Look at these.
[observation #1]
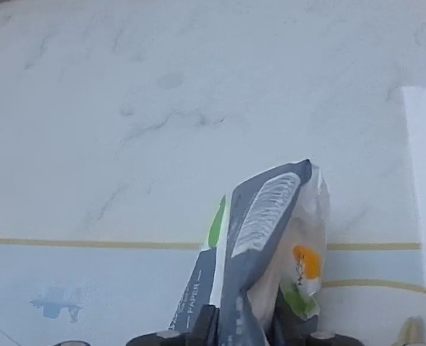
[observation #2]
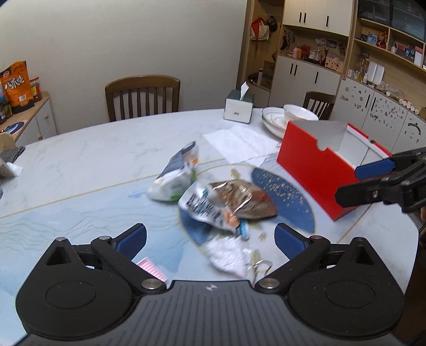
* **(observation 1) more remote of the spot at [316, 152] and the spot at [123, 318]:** the spot at [316, 152]
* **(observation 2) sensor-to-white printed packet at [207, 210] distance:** 28.4 cm
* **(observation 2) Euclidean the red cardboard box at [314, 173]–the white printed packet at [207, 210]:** 22.9 cm
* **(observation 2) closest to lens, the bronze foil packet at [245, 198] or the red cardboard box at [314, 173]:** the bronze foil packet
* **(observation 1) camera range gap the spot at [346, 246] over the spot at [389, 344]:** 3.5 cm
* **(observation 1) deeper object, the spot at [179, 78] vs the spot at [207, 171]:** the spot at [179, 78]
